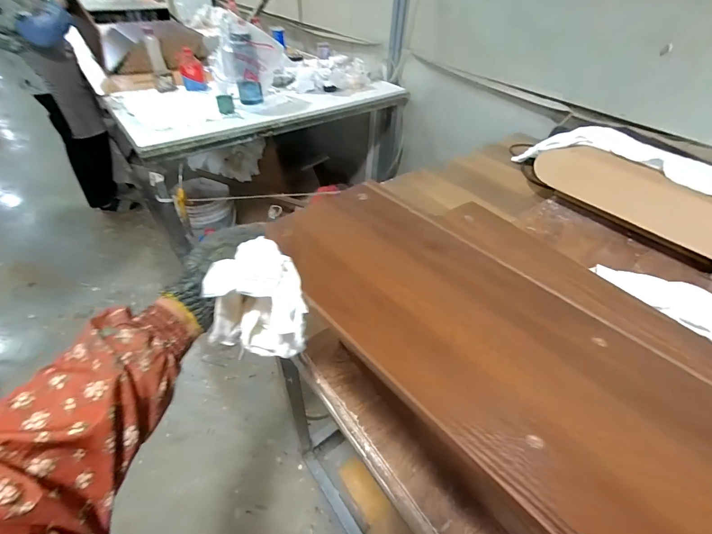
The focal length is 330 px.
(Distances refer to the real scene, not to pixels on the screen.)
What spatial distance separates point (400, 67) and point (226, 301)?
5.259 ft

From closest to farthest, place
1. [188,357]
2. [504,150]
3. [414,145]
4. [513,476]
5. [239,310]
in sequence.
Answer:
[513,476] < [239,310] < [504,150] < [188,357] < [414,145]

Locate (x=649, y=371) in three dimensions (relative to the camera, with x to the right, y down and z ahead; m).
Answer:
(0.250, 0.089, 0.284)

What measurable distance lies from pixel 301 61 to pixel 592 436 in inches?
69.74

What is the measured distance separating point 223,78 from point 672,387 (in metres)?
1.491

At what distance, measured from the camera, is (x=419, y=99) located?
1.568 m

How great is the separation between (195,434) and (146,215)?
1420 mm

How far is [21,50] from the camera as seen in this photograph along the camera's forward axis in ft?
4.045

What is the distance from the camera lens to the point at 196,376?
136.8 cm

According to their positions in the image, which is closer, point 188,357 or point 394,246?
point 394,246

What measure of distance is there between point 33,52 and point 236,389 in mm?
1496

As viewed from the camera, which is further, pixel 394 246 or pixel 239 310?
pixel 394 246

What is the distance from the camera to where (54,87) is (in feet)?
4.483

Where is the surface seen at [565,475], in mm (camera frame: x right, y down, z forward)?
(141, 140, 224)

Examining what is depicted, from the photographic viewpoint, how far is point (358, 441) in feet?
1.498

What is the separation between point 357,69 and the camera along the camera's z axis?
1582 mm

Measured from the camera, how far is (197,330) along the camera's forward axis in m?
0.329

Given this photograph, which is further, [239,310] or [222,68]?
[222,68]

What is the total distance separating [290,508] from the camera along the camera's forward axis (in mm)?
1088

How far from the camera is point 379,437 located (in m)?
0.455

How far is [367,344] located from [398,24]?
166.6 centimetres

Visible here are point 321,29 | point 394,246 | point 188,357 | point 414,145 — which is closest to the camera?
point 394,246

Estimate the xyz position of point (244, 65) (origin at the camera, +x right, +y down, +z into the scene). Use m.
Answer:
(-0.411, -0.742, 1.224)
